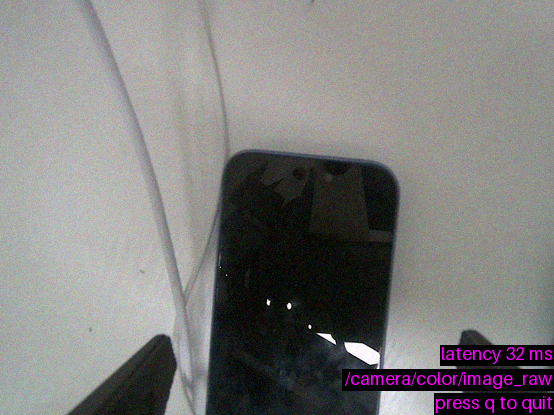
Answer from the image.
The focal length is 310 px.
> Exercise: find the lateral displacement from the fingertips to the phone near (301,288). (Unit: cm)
left: 0.5 cm
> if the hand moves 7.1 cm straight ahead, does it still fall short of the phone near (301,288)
nope
